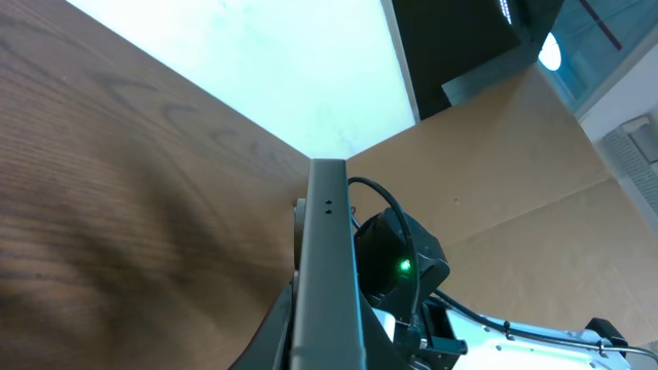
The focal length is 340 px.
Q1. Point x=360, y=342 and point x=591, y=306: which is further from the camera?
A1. point x=591, y=306

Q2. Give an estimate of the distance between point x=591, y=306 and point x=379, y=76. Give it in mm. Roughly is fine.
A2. 792 mm

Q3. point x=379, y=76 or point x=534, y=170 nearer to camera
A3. point x=379, y=76

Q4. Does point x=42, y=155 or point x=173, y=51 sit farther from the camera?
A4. point x=173, y=51

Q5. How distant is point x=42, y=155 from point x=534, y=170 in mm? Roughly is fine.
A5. 1080 mm

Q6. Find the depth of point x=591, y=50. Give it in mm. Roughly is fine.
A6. 2518 mm

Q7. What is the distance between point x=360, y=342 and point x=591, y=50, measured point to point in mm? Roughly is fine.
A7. 3320 mm

